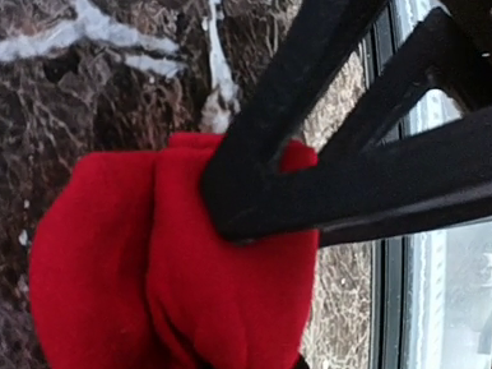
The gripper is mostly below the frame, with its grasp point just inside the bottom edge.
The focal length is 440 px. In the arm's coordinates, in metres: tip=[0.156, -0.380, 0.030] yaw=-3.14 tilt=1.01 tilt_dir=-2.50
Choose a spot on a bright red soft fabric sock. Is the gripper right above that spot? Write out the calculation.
Bright red soft fabric sock: pixel (142, 296)
Where the gripper would land: (202, 352)
Error right in the image ≈ -0.023 m
Error up in the image ≈ 0.020 m
Image right, in the arm's axes = (cos(yaw), sin(yaw)) = (cos(-3.14), sin(-3.14)) = (-1.000, -0.002)
Image up, in the arm's axes = (-sin(yaw), cos(yaw)) = (0.002, -1.000)
Move = error right × image right + error up × image up = -0.023 × (-1.000, -0.002) + 0.020 × (0.002, -1.000) = (0.023, -0.020) m
Goal = tip + move = (0.156, -0.380) + (0.023, -0.020) = (0.179, -0.400) m
Distance to move = √(0.023² + (-0.020)²) = 0.030 m
Lined up (within 0.02 m)? 0.030 ≥ 0.02, so no
